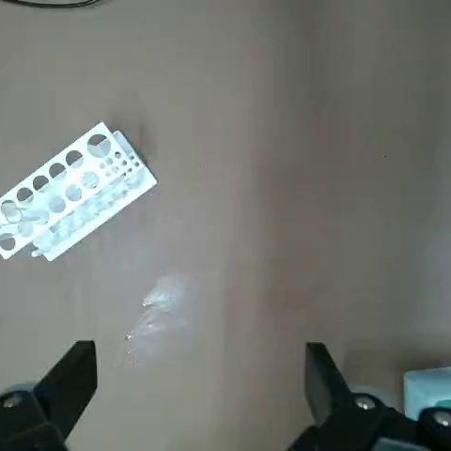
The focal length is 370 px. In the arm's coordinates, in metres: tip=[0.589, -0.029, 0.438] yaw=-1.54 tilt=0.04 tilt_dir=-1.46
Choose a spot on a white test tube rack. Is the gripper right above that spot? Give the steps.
White test tube rack: at (60, 203)
Spot straight below the gripper: (212, 228)
Offset right in the picture ≈ -0.202 m
Offset up in the picture ≈ 0.047 m
Picture right, in the arm's axes = (cos(yaw), sin(yaw)) = (cos(-1.54), sin(-1.54)) = (0.031, -1.000)
Picture up, in the arm's axes = (-sin(yaw), cos(yaw)) = (1.000, 0.031)
Move = offset right × picture right + offset up × picture up = -0.202 × (0.031, -1.000) + 0.047 × (1.000, 0.031) = (0.041, 0.203) m
New position = tip + move = (0.589, -0.029) + (0.041, 0.203) = (0.630, 0.174) m
Length of the move = √(0.041² + 0.203²) = 0.207 m
Lined up (within 0.02 m)? 0.207 ≥ 0.02, so no
